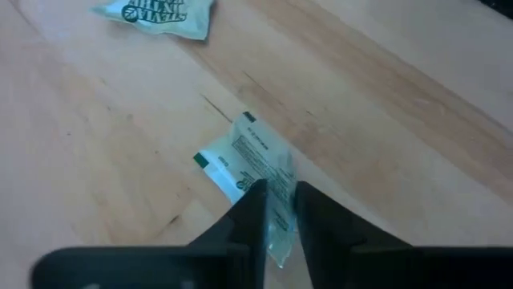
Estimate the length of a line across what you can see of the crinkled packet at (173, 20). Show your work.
Real size ~ 4.9 cm
Opposite edges: (112, 20), (208, 20)
Size in the image = 208 - 112 = 96 px
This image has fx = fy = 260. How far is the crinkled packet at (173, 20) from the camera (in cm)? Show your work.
Distance from the camera = focal length * real size / size in the image = 260 * 4.9 / 96 = 13.3 cm
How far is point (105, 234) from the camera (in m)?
0.104
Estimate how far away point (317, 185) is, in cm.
11.2
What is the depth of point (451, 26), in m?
0.142
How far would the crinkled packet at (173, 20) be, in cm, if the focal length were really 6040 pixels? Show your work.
Distance from the camera = focal length * real size / size in the image = 6040 * 4.9 / 96 = 308.3 cm
